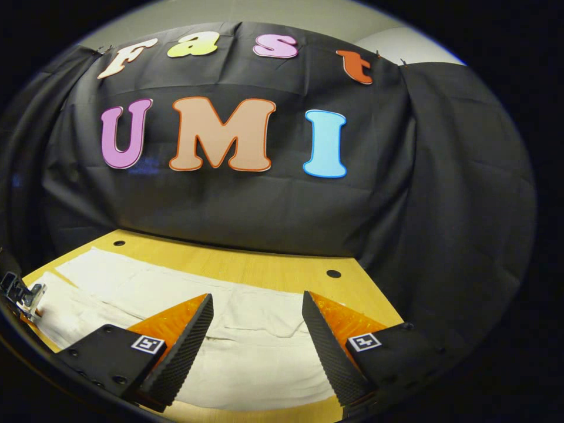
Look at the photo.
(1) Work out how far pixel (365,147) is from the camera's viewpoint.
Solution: 66.6 cm
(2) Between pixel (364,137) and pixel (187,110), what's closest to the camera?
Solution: Pixel (187,110)
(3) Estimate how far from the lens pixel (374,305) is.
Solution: 41.3 cm
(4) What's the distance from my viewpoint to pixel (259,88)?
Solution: 56.1 cm
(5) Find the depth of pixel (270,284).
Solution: 49.2 cm
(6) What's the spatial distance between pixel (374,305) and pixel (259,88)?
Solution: 88.2 cm
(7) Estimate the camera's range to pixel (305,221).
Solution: 66.5 cm
